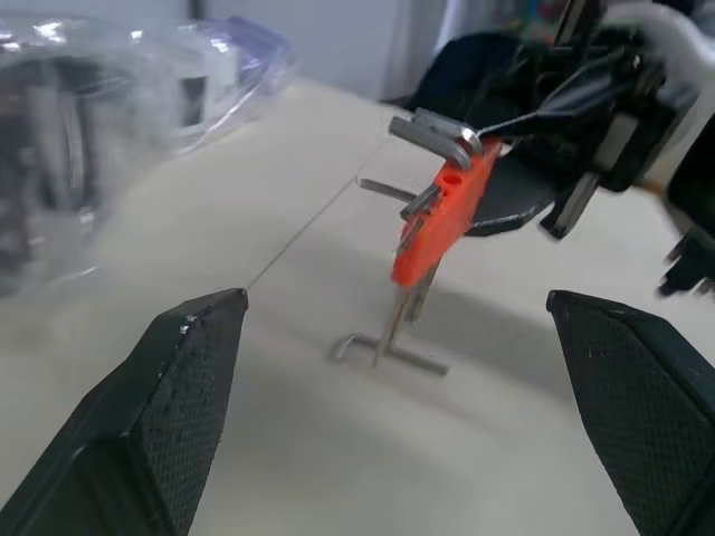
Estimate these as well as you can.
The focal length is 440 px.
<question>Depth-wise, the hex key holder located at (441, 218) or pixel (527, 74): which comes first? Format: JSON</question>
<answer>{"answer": "hex key holder located at (441, 218)"}</answer>
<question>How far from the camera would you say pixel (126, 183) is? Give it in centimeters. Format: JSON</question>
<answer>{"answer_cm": 33.9}</answer>
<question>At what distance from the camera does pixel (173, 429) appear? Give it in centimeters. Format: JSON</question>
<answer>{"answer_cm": 6.4}</answer>
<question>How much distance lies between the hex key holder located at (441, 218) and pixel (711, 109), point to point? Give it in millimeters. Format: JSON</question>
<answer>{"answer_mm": 112}</answer>
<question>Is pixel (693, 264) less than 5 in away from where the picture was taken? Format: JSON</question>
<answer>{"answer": false}</answer>
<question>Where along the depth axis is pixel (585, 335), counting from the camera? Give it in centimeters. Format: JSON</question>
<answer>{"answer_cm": 8.4}</answer>
